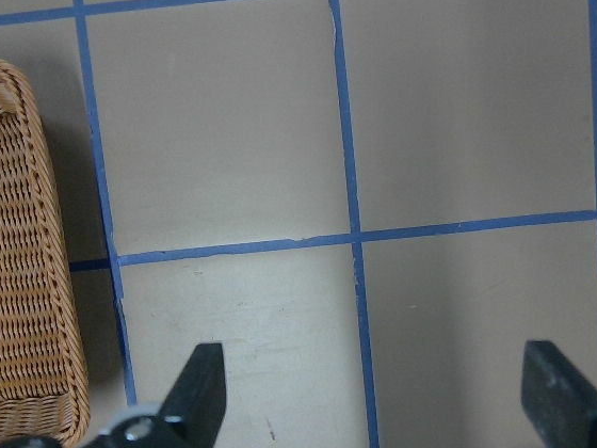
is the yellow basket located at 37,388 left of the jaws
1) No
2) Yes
2) Yes
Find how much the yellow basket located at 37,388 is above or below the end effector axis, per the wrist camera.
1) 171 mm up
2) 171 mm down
2) 171 mm down
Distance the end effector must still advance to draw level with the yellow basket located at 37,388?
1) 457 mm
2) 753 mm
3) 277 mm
3) 277 mm
